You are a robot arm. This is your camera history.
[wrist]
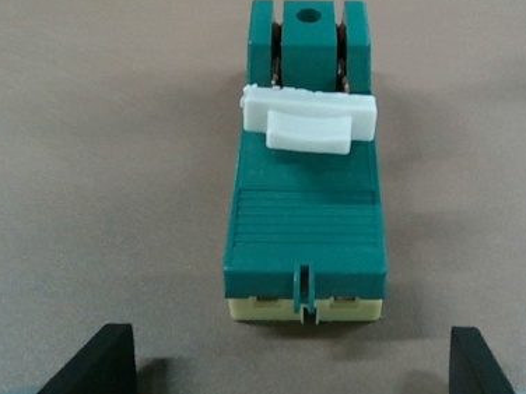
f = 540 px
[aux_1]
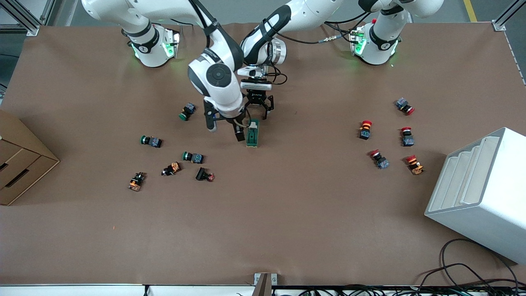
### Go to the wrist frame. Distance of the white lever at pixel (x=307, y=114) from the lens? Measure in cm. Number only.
15.0

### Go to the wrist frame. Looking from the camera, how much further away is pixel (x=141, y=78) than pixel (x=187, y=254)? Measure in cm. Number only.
5.8

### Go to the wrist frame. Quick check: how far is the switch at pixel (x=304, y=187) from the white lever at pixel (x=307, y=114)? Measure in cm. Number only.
2.2

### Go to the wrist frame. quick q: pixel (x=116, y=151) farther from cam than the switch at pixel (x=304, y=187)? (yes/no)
yes

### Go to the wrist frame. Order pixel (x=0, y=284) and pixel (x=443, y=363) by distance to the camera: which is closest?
pixel (x=443, y=363)

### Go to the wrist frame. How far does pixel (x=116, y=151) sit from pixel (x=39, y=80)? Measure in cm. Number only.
6.0

